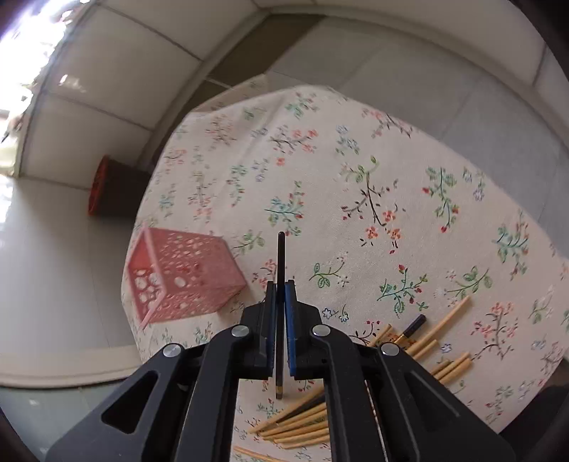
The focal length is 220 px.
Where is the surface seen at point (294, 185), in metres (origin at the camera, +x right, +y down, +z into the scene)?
(0.013, -0.046, 0.203)

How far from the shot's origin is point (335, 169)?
0.183m

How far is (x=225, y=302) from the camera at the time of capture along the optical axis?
0.217 m

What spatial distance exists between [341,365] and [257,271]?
0.162 m

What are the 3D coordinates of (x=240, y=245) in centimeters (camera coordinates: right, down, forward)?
(-4.2, 1.1, 22.9)

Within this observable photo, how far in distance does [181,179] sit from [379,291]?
0.960 ft

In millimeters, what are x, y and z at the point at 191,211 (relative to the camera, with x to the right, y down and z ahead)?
(-120, -31, 277)

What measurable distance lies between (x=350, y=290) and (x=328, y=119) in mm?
161

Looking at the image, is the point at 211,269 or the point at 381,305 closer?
the point at 381,305

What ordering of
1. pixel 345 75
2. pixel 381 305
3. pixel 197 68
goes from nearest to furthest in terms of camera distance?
pixel 381 305, pixel 345 75, pixel 197 68

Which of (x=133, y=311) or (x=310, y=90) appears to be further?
(x=133, y=311)

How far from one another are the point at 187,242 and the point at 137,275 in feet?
0.223

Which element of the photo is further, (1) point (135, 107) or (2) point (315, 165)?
(1) point (135, 107)

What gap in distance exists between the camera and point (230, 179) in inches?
9.79

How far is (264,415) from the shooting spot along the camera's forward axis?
0.189 m

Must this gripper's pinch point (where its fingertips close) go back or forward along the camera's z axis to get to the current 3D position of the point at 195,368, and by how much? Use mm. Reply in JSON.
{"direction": "back", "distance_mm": 68}

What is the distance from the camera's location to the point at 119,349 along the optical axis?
1.434 feet

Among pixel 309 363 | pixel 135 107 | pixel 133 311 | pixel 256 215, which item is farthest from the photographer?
pixel 135 107

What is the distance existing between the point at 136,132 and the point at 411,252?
111.2 cm

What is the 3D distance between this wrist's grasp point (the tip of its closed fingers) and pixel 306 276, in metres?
0.062

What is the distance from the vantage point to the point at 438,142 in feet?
0.448

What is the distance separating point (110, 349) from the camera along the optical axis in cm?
41.3

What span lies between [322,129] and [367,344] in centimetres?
19.8

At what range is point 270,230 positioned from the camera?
212mm

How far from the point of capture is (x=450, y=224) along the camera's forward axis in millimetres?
130

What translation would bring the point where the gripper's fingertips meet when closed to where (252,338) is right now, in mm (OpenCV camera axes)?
(-12, 3, -53)

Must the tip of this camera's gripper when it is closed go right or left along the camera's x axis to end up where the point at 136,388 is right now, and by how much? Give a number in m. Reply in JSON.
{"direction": "left", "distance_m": 0.045}
